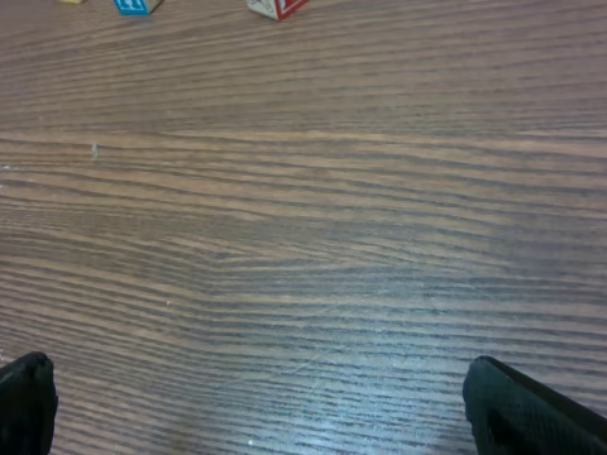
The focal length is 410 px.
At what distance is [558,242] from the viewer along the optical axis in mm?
157

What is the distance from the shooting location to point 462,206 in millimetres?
171

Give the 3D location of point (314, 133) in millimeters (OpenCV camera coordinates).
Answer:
(5, -47, 206)

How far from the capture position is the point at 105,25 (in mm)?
304

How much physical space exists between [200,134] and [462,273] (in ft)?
0.481

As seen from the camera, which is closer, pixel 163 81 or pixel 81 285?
pixel 81 285

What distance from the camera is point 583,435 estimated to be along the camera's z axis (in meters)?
0.066

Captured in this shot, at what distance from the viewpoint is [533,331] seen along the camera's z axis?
14.1cm

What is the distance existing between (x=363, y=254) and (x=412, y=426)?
0.063 metres

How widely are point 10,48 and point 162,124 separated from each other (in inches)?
7.76

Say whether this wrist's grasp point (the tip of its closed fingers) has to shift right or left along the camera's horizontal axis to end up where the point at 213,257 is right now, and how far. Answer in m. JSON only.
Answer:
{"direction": "left", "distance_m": 0.031}

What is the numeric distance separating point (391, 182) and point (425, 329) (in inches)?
2.59

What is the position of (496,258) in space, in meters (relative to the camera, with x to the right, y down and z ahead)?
(0.070, 0.011, 0.156)

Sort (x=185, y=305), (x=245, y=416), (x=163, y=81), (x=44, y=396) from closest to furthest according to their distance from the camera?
(x=44, y=396)
(x=245, y=416)
(x=185, y=305)
(x=163, y=81)

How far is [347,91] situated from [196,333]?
0.473 feet

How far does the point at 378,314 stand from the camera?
151 mm

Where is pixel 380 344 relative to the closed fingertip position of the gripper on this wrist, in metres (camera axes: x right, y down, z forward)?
(0.034, 0.006, 0.051)

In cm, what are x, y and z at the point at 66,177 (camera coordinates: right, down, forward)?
(-13.1, -2.8, 21.6)

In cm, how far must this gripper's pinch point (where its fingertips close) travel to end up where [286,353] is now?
5.4

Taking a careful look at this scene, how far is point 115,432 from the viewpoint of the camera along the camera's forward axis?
0.458 feet

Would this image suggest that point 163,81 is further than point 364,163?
Yes

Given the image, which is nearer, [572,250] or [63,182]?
[572,250]

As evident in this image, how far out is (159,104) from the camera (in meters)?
0.239

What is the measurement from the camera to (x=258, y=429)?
13.5 cm

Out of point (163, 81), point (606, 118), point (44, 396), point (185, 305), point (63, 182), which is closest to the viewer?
point (44, 396)

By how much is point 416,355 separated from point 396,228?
0.168ft

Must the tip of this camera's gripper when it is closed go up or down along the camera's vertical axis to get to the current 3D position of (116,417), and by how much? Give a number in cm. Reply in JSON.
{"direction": "down", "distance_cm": 3.4}
